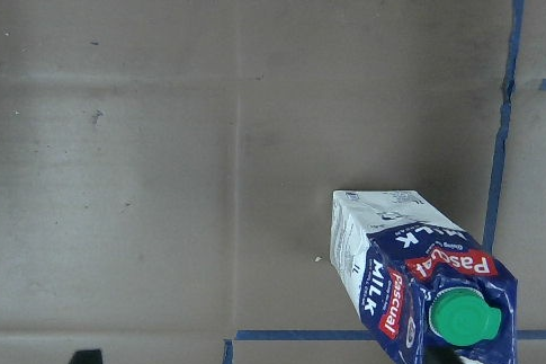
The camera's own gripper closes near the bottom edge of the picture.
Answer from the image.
How far in front of the end effector tip, along its axis, is the green cap located at column 462, row 318, in centimetres? Number only.
Answer:
12.2
How far do I need to slide sideways to line up with the green cap located at column 462, row 318, in centimetres? Number only. Use signs: + is right.
Answer:
11.8
